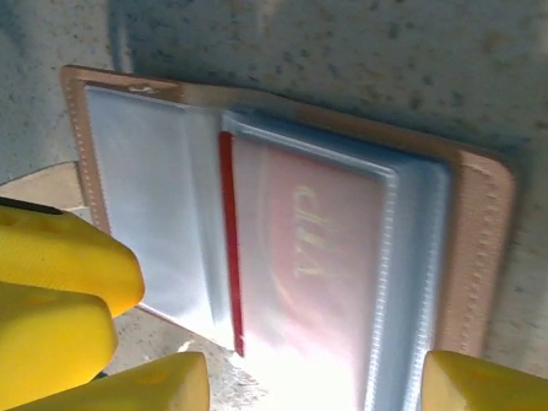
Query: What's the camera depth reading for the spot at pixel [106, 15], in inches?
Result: About 7.0 inches.
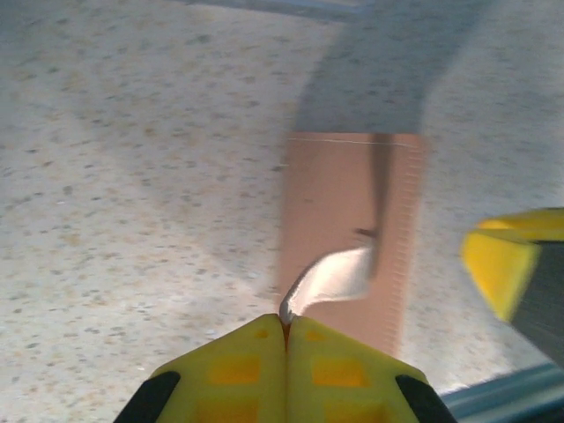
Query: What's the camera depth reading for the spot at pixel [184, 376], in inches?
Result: About 2.4 inches.
